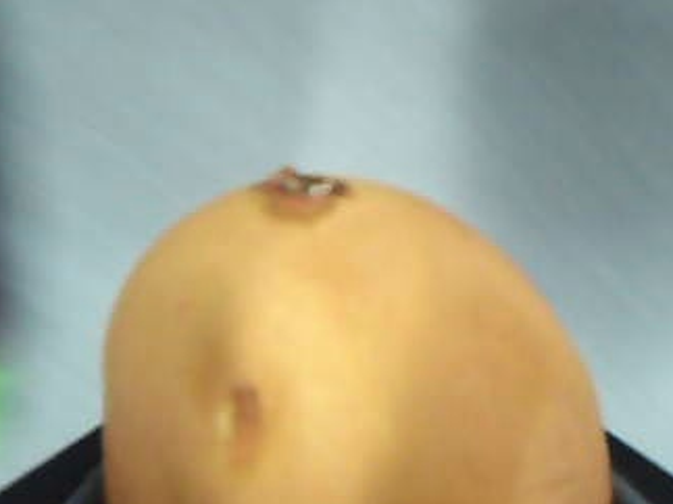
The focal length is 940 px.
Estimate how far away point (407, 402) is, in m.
0.086
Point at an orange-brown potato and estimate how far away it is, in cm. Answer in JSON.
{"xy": [357, 465], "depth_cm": 8.3}
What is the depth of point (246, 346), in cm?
8.8
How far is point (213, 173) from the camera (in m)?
0.240
